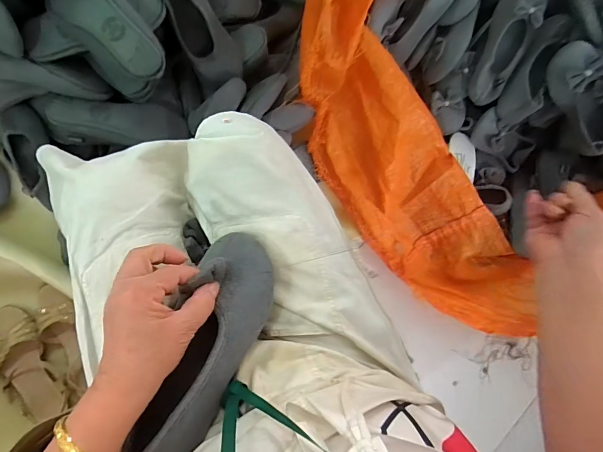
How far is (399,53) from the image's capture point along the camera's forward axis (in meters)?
0.837

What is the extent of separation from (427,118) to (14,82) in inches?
31.32

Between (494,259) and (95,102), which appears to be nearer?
(95,102)

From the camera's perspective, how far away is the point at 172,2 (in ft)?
2.087

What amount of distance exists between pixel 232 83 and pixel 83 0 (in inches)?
10.34

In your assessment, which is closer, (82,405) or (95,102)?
(82,405)

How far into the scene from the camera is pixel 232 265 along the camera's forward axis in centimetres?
37.5

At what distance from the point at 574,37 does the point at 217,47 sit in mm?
734

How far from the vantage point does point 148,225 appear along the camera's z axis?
399mm

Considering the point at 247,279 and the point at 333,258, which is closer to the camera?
the point at 247,279

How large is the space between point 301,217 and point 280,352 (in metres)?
0.144

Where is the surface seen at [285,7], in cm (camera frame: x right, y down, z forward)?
(-3.6, -47.1, 80.0)

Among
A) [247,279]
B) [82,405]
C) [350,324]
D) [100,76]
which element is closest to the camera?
[82,405]

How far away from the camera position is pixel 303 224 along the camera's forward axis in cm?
41.3

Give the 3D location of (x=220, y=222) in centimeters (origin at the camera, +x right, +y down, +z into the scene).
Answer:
(-9.2, -0.4, 42.1)

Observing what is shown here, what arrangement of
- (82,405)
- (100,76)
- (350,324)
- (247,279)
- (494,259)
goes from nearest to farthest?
1. (82,405)
2. (247,279)
3. (350,324)
4. (100,76)
5. (494,259)

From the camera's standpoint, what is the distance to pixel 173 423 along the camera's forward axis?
31.5cm

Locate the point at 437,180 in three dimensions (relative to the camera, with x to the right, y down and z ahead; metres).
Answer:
(0.297, -0.099, 0.819)

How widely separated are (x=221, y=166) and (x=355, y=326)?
227 mm

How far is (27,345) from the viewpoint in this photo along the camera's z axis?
72.1 centimetres

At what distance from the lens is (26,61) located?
60.8cm

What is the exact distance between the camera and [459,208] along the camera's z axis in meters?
0.824

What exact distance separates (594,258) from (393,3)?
2.117 ft
